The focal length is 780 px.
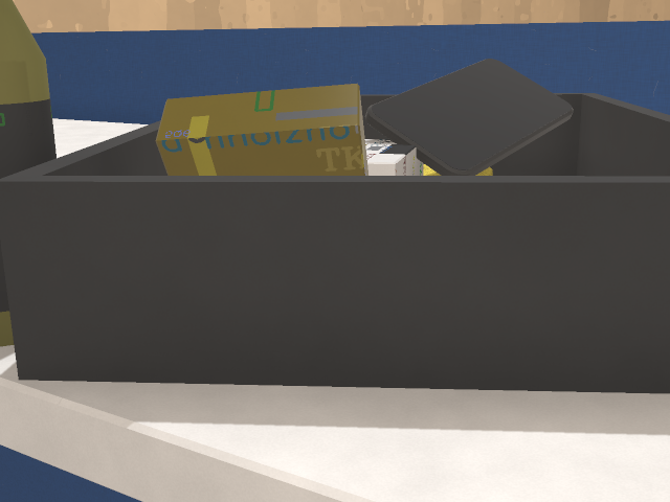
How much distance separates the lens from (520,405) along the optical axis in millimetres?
266

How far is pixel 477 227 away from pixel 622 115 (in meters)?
0.297

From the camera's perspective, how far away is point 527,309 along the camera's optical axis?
269 millimetres

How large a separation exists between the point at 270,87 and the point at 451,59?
263 mm

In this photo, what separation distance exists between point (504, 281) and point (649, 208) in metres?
0.053

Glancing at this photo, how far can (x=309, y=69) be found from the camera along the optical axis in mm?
1008

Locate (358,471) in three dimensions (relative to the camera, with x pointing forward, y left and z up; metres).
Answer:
(0.227, -0.007, -0.064)

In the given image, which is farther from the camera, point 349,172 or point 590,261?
point 349,172

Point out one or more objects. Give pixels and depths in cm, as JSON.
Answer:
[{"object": "phone", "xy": [469, 117], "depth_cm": 48.4}]

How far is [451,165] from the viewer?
0.436m

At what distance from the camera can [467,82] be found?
1.706 feet

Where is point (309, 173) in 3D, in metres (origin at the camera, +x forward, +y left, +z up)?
(0.328, 0.011, 0.033)

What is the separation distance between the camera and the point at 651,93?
801mm

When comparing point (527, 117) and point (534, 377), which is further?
point (527, 117)

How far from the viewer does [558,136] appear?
632mm

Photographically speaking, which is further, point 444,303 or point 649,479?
point 444,303

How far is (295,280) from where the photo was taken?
273 millimetres
